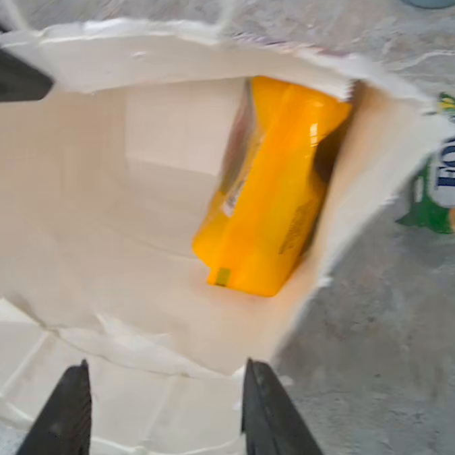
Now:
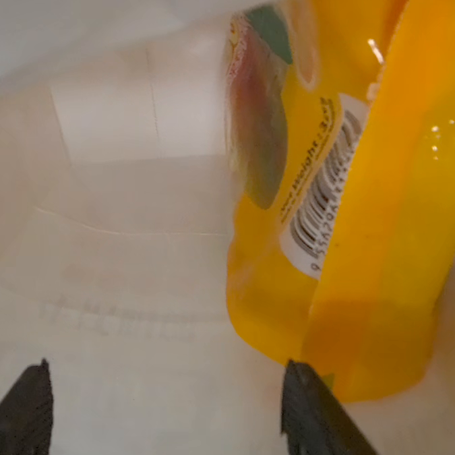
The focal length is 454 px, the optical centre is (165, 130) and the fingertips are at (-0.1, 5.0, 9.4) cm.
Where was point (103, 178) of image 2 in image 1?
[143, 165]
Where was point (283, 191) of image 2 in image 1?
[231, 186]
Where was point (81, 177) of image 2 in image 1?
[129, 165]
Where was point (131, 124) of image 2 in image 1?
[171, 136]
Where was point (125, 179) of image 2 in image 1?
[157, 170]
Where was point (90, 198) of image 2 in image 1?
[132, 175]
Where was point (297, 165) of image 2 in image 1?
[240, 174]
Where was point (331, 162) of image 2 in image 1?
[248, 170]
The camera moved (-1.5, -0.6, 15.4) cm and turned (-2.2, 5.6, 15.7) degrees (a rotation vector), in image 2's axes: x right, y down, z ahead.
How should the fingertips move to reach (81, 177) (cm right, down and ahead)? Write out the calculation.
Same point in image 1: (129, 165)
Lens distortion: small, but non-square pixels can throw off triangulation
Depth by eye ≈ 29.8 cm
Right of the camera ≈ -5.5 cm
Down from the camera ≈ 2.9 cm
From the fingertips = (right, down, depth) - fingertips = (-5.5, 2.9, 29.8) - (-0.1, 5.0, 9.4) = (-5.4, -2.1, 20.4) cm
If I closed now, would that point be between the fingertips? no
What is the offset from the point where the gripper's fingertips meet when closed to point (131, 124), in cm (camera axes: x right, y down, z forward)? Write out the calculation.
Same point in image 1: (171, 136)
Lens distortion: small
With the camera's turn undone = (171, 136) rotated by (2.2, -5.6, -15.7) degrees = (126, 123)
Parallax in x = 126 - 131 = -5 px, too small to triangulate
Depth by eye ≈ 30.3 cm
Right of the camera = (x - centre x) · depth / focal length = (131 - 165) · 30.3 / 454 = -2.3 cm
Down from the camera = (y - centre y) · depth / focal length = (124 - 130) · 30.3 / 454 = -0.4 cm
From the fingertips = (right, down, depth) - fingertips = (-2.3, -0.4, 30.3) - (-0.1, 5.0, 9.4) = (-2.2, -5.4, 20.9) cm
If I closed now, would that point be between the fingertips? no
